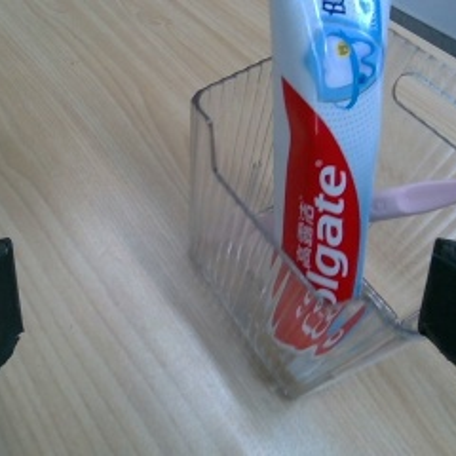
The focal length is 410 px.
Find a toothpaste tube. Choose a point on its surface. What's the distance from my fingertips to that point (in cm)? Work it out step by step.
Where the fingertips would meet: at (214, 251), depth ≈ 11.2 cm
Toothpaste tube: at (329, 33), depth ≈ 14.0 cm
Forward = object depth − fingertip depth = 14.0 − 11.2 = 2.8 cm
Right of the fingertips ≈ 4.1 cm
Down from the fingertips ≈ -7.3 cm
Straight-line distance = √(forward² + right² + down²) = √(2.8² + 4.1² + (-7.3)²) = 8.8 cm
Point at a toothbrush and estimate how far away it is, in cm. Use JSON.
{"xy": [415, 198], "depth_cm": 16.2}
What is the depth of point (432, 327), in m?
0.086
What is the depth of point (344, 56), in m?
0.141
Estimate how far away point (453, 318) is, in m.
0.080
